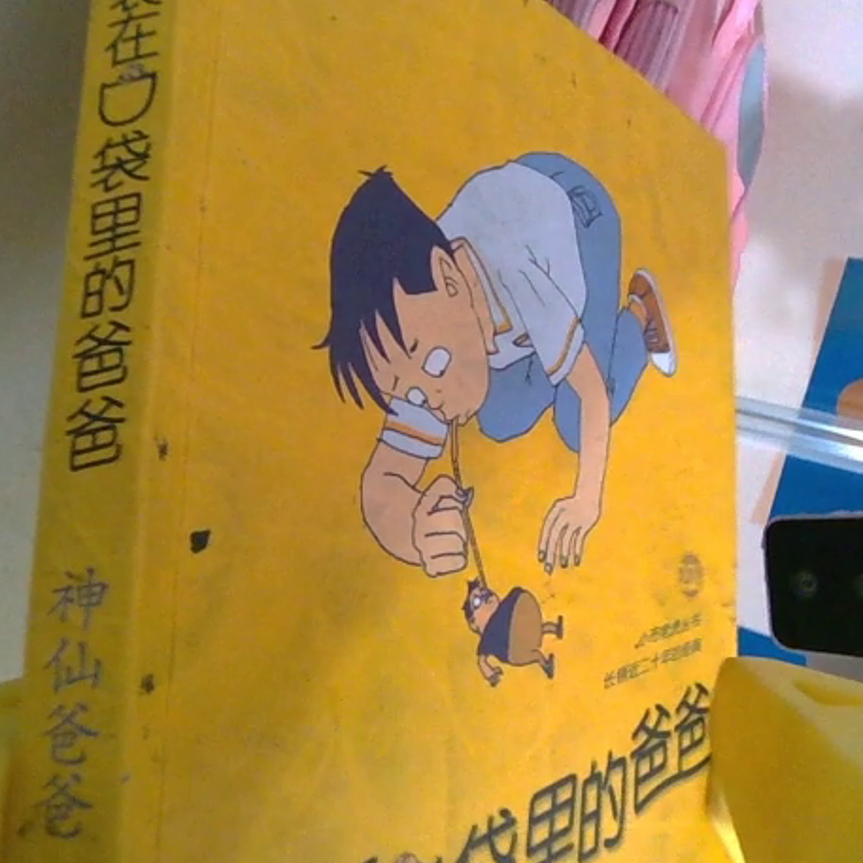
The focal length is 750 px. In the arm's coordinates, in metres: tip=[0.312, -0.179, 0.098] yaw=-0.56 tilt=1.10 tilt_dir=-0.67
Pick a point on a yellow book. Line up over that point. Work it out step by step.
Yellow book: pixel (384, 601)
Where the gripper would land: (404, 691)
Offset right in the picture ≈ 0.003 m
Offset up in the picture ≈ 0.010 m
Picture right, in the arm's axes = (cos(yaw), sin(yaw)) = (cos(-0.56), sin(-0.56)) = (0.847, -0.531)
Picture up, in the arm's axes = (-sin(yaw), cos(yaw)) = (0.531, 0.847)
Move = offset right × picture right + offset up × picture up = 0.003 × (0.847, -0.531) + 0.010 × (0.531, 0.847) = (0.008, 0.007) m
New position = tip + move = (0.312, -0.179) + (0.008, 0.007) = (0.320, -0.172) m
Distance to move = √(0.008² + 0.007²) = 0.011 m
Lined up before moving (within 0.02 m)? 0.011 < 0.02, so yes
